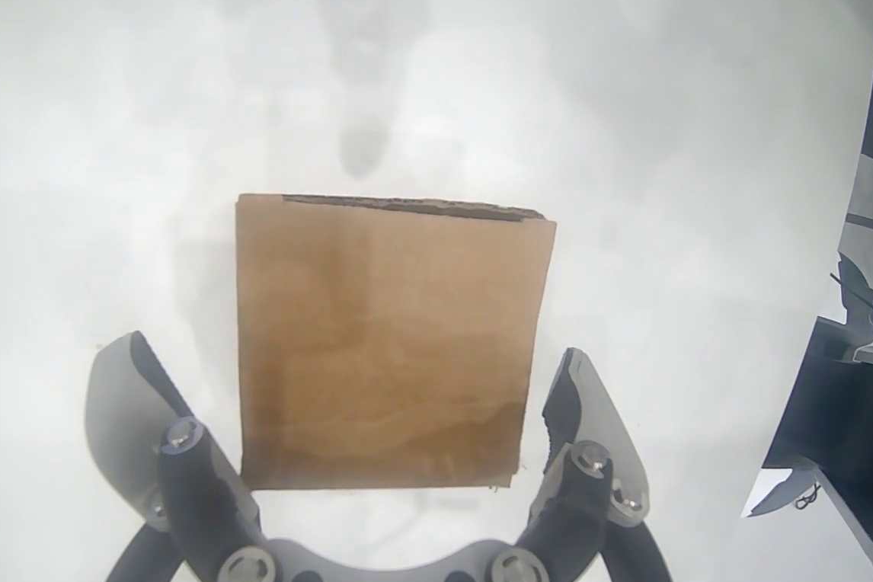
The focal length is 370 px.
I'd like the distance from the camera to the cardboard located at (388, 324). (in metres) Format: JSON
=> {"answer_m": 0.094}
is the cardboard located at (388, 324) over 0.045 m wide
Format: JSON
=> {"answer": true}
